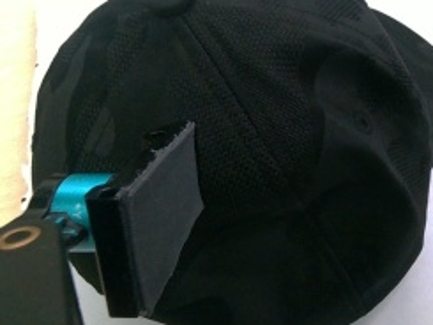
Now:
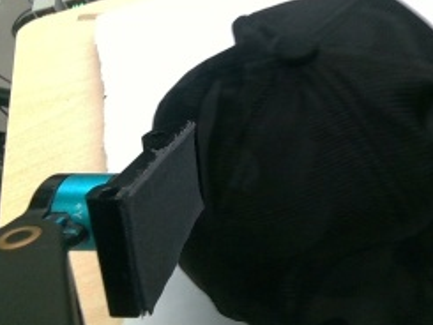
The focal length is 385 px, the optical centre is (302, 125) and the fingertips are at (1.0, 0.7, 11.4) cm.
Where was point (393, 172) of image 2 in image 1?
[266, 137]
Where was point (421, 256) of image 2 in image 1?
[313, 234]
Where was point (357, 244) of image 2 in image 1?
[229, 217]
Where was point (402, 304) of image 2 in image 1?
[293, 285]
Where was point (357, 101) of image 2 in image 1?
[228, 56]
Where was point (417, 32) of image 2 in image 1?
out of view
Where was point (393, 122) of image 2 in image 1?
[269, 82]
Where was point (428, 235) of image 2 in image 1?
[319, 211]
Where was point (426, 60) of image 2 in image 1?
[319, 17]
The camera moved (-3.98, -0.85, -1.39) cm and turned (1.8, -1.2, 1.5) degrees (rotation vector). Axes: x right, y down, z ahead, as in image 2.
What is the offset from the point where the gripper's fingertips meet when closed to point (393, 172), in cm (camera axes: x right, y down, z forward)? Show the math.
Same point in image 1: (266, 137)
Lens distortion: small
Without the rotation = (266, 137) rotated by (-1.8, 1.2, -1.5) degrees = (275, 150)
Parallax in x = 275 - 393 = -118 px
Pixels from centre = 275 - 302 = -27 px
Depth = (focal length * move right - pixels from centre * move ahead) / parallax = (385 * (-3.98) - (-27) * (-1.39)) / (-118) = (-1532.3 - 37.53) / (-118) = -1569.83 / (-118) = 13.3 cm
Right of the camera = (x - centre x) * depth / focal length = (393 - 302) * 13.3 / 385 = 3.1 cm
Down from the camera = (y - centre y) * depth / focal length = (172 - 125) * 13.3 / 385 = 1.6 cm
Offset = (right, down, depth) - fingertips = (3.1, 1.6, 13.3) - (1.0, 0.7, 11.4) = (2.1, 0.9, 1.9) cm
Is that point where the fingertips would close? no
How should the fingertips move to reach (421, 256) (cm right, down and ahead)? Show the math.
Same point in image 1: (313, 234)
Lens distortion: small
Without the rotation = (313, 234) rotated by (-1.8, 1.2, -1.5) degrees = (324, 247)
Parallax in x = 324 - 421 = -97 px
Pixels from centre = 324 - 302 = 22 px
Depth = (focal length * move right - pixels from centre * move ahead) / parallax = (385 * (-3.98) - 22 * (-1.39)) / (-97) = (-1532.3 - (-30.58)) / (-97) = -1501.72 / (-97) = 15.5 cm
Right of the camera = (x - centre x) * depth / focal length = (421 - 302) * 15.5 / 385 = 4.8 cm
Down from the camera = (y - centre y) * depth / focal length = (256 - 125) * 15.5 / 385 = 5.3 cm
Offset = (right, down, depth) - fingertips = (4.8, 5.3, 15.5) - (1.0, 0.7, 11.4) = (3.8, 4.6, 4.1) cm
Is that point where the fingertips would close? no
